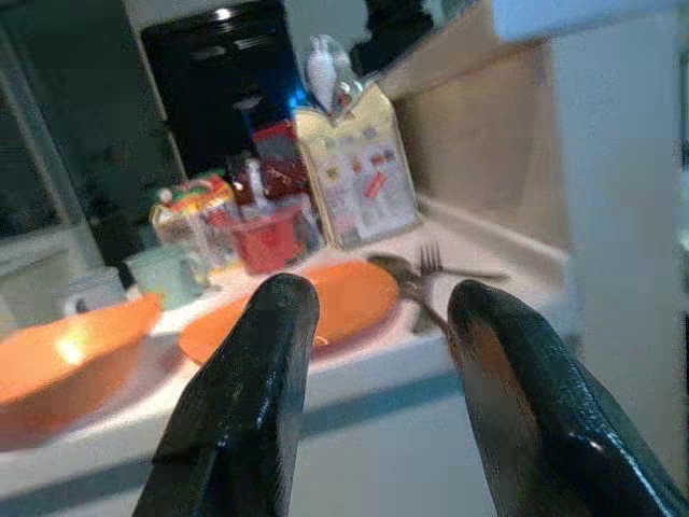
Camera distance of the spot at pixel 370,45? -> 0.800 meters
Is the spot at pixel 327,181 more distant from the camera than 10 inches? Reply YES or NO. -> YES
